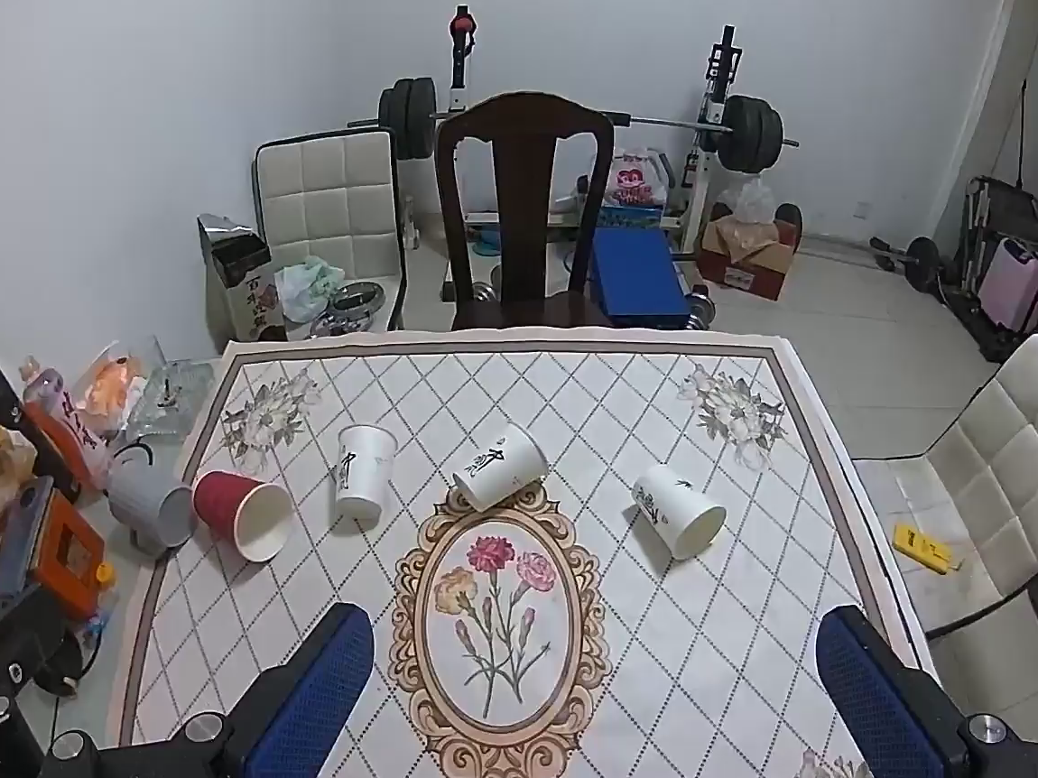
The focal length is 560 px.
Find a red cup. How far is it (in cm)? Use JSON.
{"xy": [248, 514], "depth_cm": 49.0}
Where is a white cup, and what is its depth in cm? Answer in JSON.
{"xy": [680, 514], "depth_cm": 55.0}
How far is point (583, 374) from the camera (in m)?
0.76
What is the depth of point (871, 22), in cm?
167.5
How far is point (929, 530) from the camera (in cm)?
99.7
